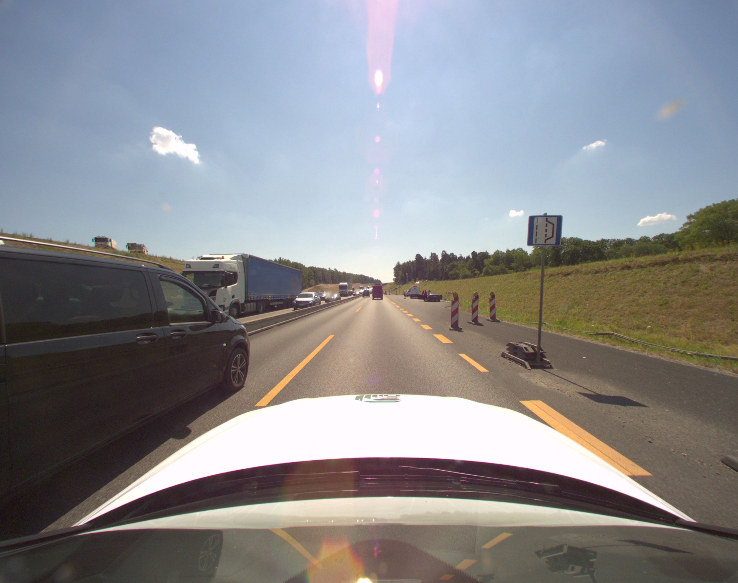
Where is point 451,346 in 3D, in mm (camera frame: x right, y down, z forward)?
(2122, 1529, 7621)

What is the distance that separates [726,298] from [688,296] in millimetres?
1093

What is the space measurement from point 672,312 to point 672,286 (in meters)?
2.21

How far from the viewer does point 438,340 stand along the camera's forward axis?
8456 mm

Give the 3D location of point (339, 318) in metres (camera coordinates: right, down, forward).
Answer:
(-2.02, 1.64, 16.22)

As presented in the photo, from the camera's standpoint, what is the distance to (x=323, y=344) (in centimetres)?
817

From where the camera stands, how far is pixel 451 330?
10.8m

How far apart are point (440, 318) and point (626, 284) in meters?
9.11

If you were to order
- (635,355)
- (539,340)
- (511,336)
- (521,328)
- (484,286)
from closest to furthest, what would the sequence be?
(635,355) < (539,340) < (511,336) < (521,328) < (484,286)

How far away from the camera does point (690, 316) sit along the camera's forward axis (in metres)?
9.25

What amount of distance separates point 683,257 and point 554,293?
634cm

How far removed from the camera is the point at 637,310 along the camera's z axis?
36.8 feet

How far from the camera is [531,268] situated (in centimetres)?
2701

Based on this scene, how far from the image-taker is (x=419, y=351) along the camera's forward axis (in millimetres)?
6976

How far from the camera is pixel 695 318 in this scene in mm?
9079

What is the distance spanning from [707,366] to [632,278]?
10434 mm

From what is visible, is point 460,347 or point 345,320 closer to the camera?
point 460,347

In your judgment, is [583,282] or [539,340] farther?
[583,282]

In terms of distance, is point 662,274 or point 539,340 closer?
point 539,340

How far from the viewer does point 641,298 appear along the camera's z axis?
11858 millimetres

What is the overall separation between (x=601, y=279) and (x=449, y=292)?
3208 cm

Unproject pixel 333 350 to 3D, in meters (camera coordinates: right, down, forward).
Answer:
(-1.05, 1.57, 7.24)

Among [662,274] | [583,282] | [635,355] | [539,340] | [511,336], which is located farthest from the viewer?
[583,282]
